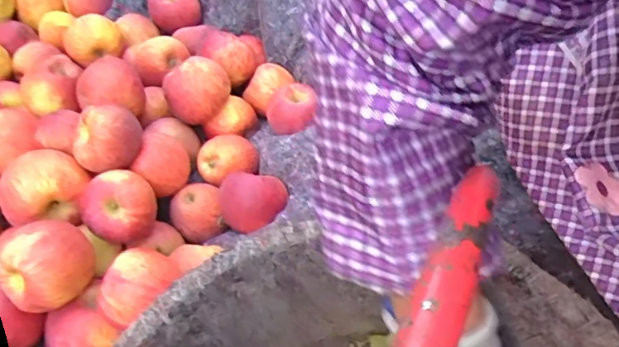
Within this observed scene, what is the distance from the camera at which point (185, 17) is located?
75.1cm

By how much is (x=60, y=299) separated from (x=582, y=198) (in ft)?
1.371

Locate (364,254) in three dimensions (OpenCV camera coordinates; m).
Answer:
(0.032, 0.046, 0.287)

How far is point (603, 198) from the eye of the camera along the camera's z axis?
335 millimetres

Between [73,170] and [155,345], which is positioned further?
[73,170]

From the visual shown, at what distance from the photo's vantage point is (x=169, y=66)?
64.0cm

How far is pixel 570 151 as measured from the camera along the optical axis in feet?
1.138

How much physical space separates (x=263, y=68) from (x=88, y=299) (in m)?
0.355

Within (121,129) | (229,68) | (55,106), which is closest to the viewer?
(121,129)

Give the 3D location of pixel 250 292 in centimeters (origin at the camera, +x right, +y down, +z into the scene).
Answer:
(-5.0, 10.2, 42.4)

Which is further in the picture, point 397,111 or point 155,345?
point 155,345

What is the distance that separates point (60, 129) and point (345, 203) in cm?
36.4

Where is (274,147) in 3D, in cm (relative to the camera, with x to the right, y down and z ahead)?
(-4.0, -3.0, 57.2)

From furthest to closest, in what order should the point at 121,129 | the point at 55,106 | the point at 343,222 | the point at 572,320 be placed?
the point at 55,106 > the point at 121,129 > the point at 572,320 > the point at 343,222

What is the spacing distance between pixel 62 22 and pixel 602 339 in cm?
74.2

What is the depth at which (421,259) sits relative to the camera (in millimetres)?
270

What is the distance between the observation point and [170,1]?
72.9cm

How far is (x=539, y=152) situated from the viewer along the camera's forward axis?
1.353 feet

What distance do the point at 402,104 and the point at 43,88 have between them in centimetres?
47.9

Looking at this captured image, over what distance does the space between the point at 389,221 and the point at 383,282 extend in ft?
0.143

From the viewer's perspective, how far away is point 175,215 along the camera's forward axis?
0.546 metres

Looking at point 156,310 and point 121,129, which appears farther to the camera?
point 121,129

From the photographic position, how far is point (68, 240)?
43.7 centimetres
